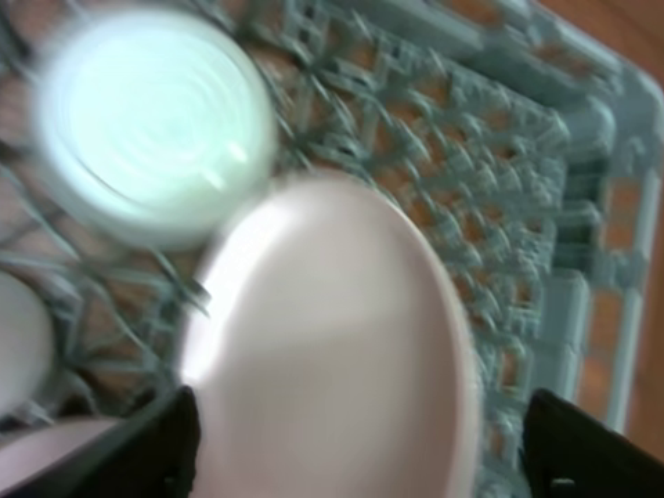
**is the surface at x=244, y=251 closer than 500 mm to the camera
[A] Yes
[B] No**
A

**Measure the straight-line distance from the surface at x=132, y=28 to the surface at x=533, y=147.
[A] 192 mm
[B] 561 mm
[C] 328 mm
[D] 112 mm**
C

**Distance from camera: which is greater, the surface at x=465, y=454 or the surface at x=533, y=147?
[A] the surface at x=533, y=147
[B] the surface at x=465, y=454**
A

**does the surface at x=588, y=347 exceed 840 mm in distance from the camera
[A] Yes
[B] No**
B

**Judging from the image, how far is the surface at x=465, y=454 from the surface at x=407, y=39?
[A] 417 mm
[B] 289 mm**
B

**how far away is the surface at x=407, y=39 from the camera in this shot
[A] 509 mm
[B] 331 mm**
B

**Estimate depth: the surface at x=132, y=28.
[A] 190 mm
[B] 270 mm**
A

